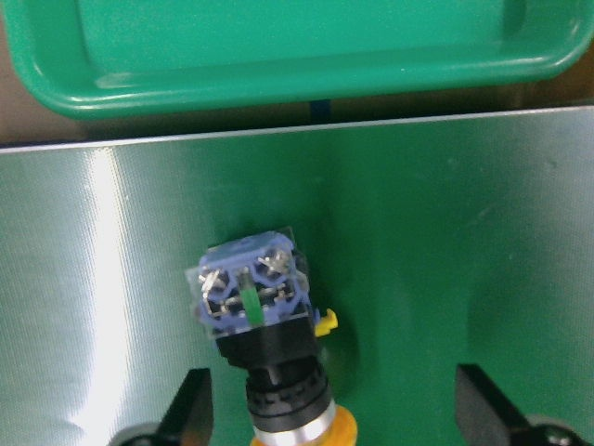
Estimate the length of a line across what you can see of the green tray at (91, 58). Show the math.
Real size: about 24.0 cm
Opposite edges: (13, 59), (575, 59)
Size in the image = 575 - 13 = 562 px
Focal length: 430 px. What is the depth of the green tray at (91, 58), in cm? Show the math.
Distance from the camera = focal length * real size / size in the image = 430 * 24.0 / 562 = 18.4 cm
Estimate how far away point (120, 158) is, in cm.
14.6
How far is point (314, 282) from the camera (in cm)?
15.7
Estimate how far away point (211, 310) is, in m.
0.136
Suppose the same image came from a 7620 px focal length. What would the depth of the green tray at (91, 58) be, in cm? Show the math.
Distance from the camera = focal length * real size / size in the image = 7620 * 24.0 / 562 = 325.4 cm
